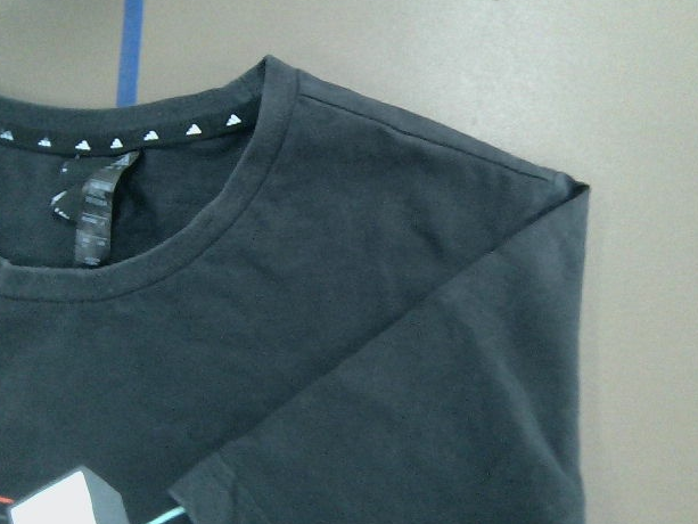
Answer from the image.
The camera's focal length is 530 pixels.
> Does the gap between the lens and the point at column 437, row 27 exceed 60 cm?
No.
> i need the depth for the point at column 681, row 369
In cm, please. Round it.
24
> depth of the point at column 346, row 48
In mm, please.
266
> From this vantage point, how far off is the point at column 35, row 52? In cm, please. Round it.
27
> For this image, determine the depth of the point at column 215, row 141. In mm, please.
258
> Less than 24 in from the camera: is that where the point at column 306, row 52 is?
Yes.
